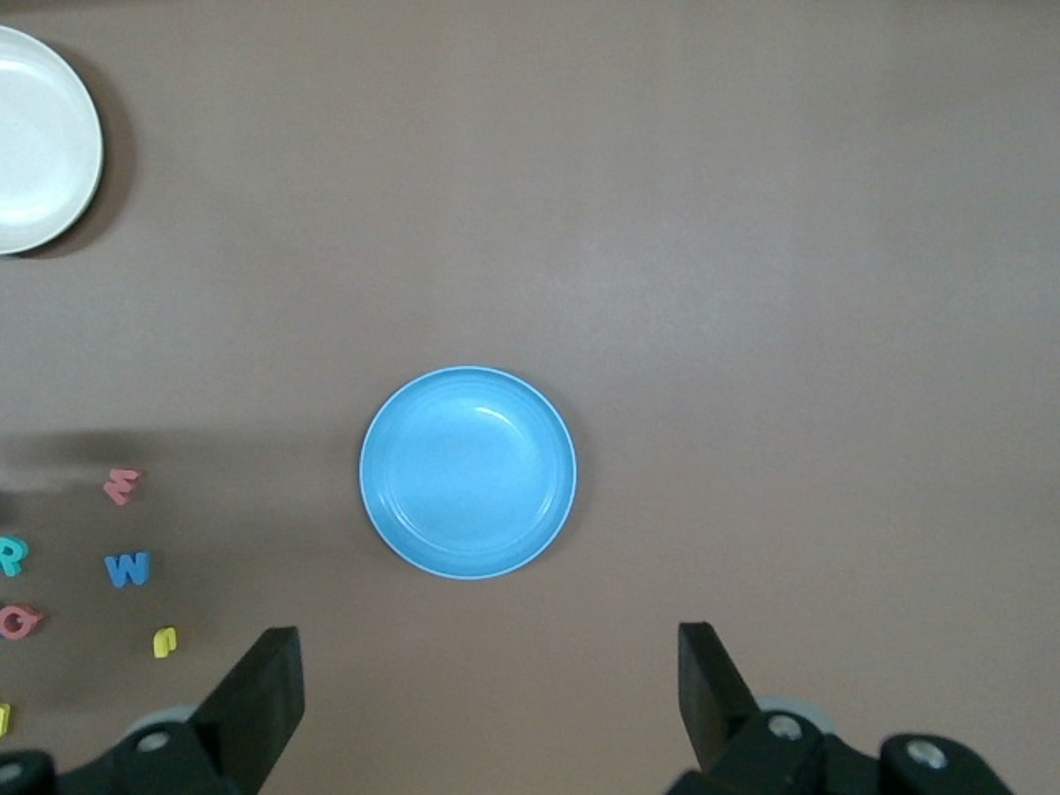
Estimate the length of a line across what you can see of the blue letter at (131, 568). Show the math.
Actual size ≈ 3.8 cm
Edges: (108, 572), (147, 566)
Apparent size = √((147 - 108)² + (572 - 566)²) = 39 px
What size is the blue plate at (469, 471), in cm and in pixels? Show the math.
Actual size ≈ 19.8 cm
Edges: (360, 472), (575, 472)
Apparent size = 575 - 360 = 215 px
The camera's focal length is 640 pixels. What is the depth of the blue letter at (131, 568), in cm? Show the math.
Distance = focal length · actual size / apparent size = 640 · 3.8 / 39 = 62.4 cm
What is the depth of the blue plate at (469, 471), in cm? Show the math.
Distance = focal length · actual size / apparent size = 640 · 19.8 / 215 = 58.9 cm
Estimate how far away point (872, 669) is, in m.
0.630
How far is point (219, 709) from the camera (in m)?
0.114
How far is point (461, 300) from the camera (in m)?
0.600
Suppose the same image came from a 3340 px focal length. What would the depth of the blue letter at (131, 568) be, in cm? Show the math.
Distance = focal length · actual size / apparent size = 3340 · 3.8 / 39 = 325.4 cm
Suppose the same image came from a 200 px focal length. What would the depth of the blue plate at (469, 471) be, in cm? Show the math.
Distance = focal length · actual size / apparent size = 200 · 19.8 / 215 = 18.4 cm
